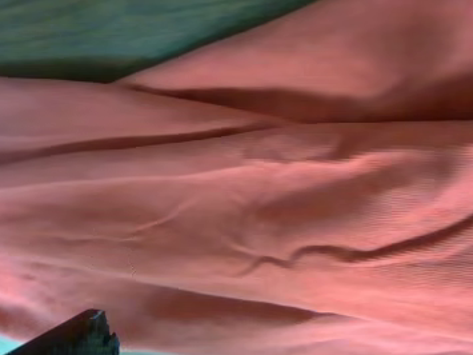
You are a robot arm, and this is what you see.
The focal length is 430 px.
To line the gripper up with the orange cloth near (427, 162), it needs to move 33 millimeters right.
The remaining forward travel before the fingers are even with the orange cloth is 36 millimeters.
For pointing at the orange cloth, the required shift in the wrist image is up.
